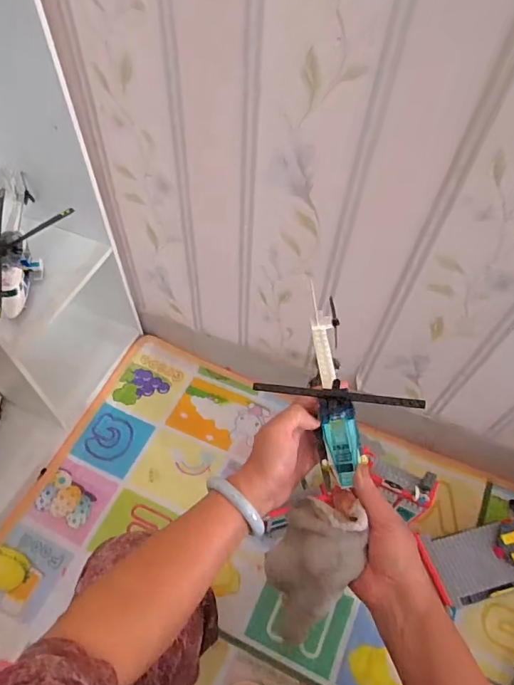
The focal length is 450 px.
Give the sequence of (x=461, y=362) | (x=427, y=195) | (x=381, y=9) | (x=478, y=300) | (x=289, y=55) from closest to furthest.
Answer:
(x=381, y=9)
(x=289, y=55)
(x=427, y=195)
(x=478, y=300)
(x=461, y=362)

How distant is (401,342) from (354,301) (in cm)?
11.5

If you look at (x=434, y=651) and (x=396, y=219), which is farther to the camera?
(x=396, y=219)

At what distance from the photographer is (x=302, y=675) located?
0.718 metres

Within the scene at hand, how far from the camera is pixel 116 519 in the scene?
2.823ft

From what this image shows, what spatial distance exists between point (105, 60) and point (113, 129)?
94mm

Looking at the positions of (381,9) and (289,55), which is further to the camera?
(289,55)

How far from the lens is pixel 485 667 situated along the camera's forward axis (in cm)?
73.0

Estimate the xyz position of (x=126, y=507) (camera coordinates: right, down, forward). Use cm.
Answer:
(-28.0, 35.7, 87.8)

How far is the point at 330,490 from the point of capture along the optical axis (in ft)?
1.489

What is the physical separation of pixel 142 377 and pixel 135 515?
0.338m

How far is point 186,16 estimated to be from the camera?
0.574 m

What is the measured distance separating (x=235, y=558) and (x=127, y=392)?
0.465 meters

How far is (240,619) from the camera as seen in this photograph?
0.768m

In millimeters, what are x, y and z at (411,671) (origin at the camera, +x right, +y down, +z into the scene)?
(132, 287, 357)

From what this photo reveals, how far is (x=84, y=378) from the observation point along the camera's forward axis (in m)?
1.011

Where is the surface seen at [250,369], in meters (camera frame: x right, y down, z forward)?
(-0.026, 0.098, 1.308)

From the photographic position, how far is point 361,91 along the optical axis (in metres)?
0.564

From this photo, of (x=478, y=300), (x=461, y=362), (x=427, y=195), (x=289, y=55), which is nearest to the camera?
(x=289, y=55)

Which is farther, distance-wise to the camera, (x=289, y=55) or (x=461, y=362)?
(x=461, y=362)

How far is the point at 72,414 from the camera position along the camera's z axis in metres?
0.975

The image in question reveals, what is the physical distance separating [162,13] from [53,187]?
0.416 metres

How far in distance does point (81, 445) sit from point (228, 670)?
0.547m
